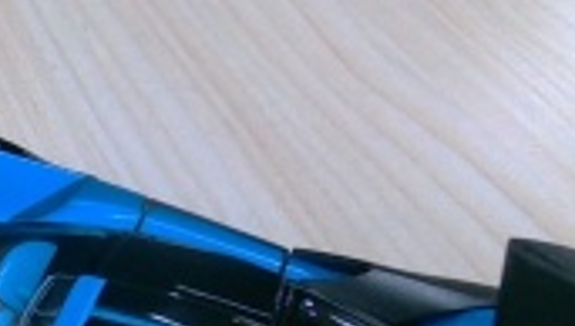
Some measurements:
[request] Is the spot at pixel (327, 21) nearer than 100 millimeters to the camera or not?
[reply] No
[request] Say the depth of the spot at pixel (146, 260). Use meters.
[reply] Depth: 0.100 meters.
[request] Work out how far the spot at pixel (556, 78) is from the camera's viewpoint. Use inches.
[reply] Close to 8.0 inches.
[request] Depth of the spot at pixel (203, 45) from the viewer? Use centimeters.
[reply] Approximately 18.9 centimeters.
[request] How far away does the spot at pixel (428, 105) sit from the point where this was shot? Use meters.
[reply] I'd estimate 0.186 meters.
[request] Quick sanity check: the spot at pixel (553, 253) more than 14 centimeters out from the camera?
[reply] No
